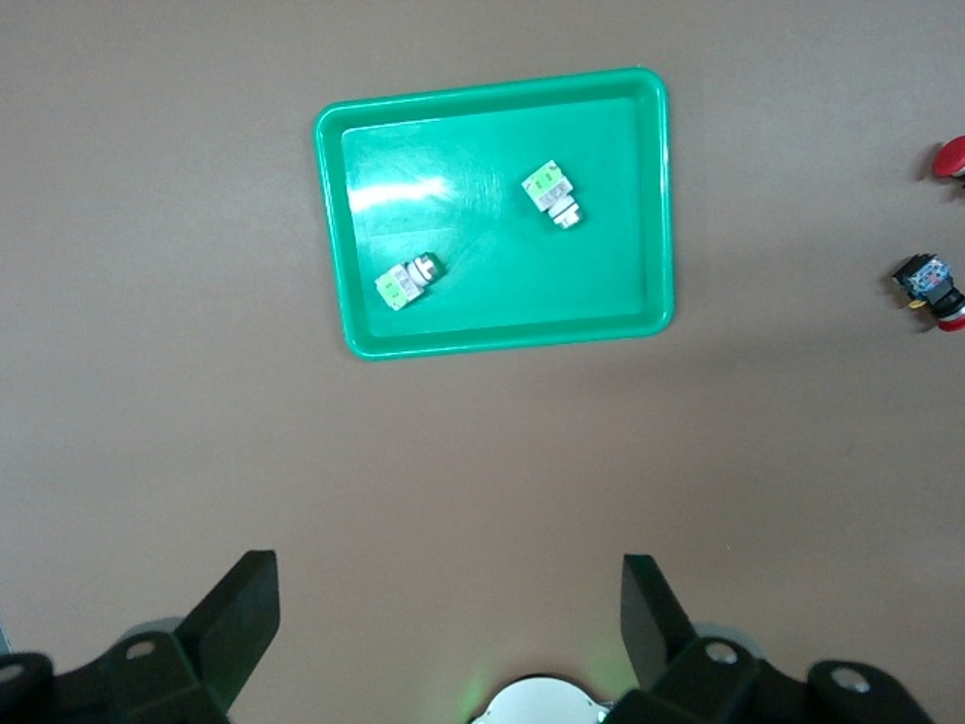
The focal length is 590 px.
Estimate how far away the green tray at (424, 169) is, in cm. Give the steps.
True size: about 33.5 cm
Edges: (329, 232), (668, 199)
Size in the image = sqrt((668 - 329)^2 + (232 - 199)^2) = 341 px
Depth = focal length * true size / size in the image = 590 * 33.5 / 341 = 58.0 cm
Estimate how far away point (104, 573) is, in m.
0.708
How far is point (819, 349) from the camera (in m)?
0.616
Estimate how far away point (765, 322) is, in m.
0.612
